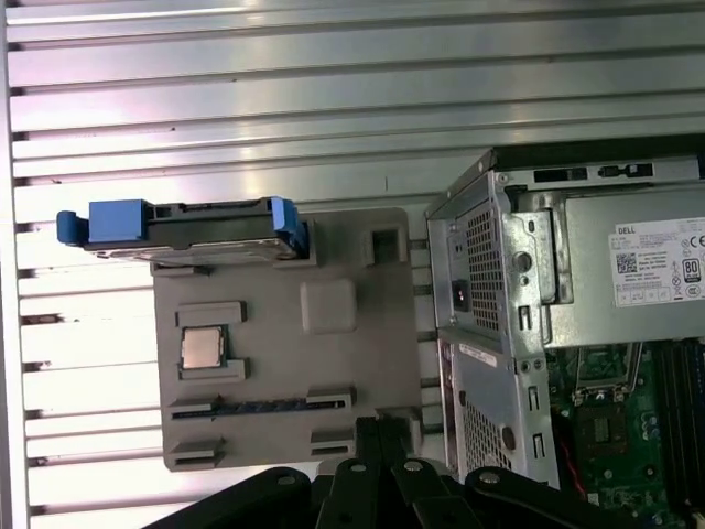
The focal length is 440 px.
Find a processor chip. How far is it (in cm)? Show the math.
Pixel: (205, 348)
Endpoints: (201, 327), (204, 368)
Apparent span = √((204 - 201)² + (368 - 327)²) = 41 px
Actual span ≈ 3.3 cm
Distance = focal length × actual span / apparent span = 440 × 3.3 / 41 = 35.4 cm
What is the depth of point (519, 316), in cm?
20.7
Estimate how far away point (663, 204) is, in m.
0.224
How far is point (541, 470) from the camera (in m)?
0.202
